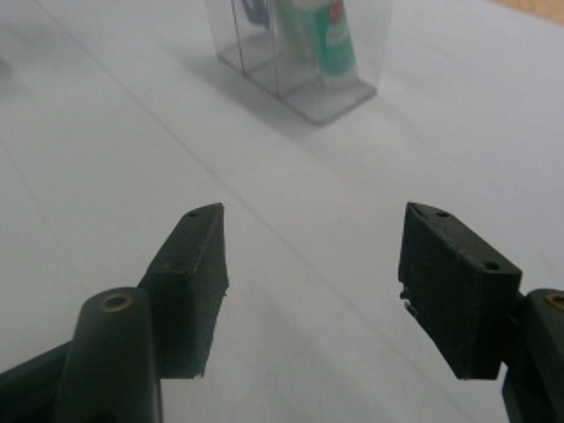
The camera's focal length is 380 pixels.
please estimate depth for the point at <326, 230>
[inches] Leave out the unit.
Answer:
8.0
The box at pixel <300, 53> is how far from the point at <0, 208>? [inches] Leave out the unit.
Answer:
7.8
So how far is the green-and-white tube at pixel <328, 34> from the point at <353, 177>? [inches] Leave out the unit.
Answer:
3.1
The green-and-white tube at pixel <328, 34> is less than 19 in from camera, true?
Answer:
yes
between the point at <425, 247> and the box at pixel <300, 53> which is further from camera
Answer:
box at pixel <300, 53>
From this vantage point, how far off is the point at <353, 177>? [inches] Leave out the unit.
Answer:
8.8
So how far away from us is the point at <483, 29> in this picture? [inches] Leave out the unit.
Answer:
12.3
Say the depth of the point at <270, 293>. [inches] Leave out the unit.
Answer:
7.2
